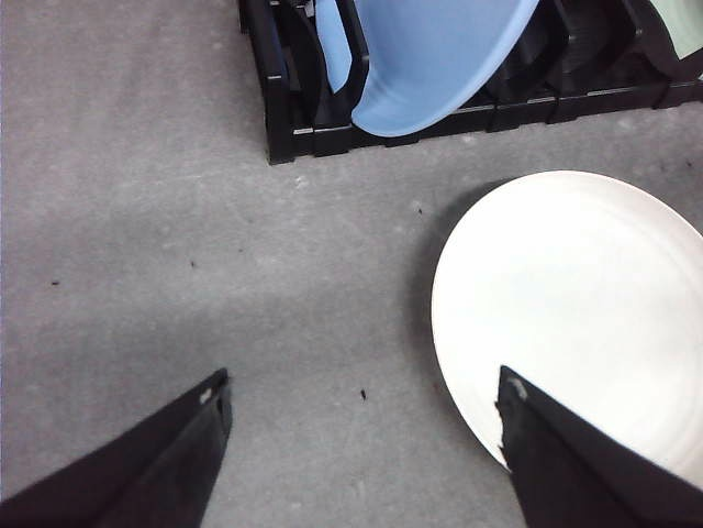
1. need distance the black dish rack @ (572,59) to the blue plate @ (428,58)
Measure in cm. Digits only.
14.1
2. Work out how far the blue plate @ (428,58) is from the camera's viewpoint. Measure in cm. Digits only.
29.1
